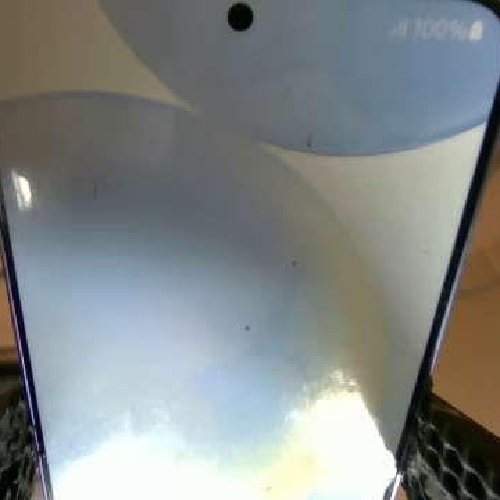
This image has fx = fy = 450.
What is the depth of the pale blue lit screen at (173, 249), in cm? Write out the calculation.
True span ~ 7.2 cm
Edge pixels: (3, 249), (467, 249)
Span in pixels = 467 - 3 = 464 px
Distance from the camera = focal length * true span / span in pixels = 450 * 7.2 / 464 = 7.0 cm
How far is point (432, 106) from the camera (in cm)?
6.0
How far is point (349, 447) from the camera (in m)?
0.084
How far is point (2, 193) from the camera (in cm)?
6.7
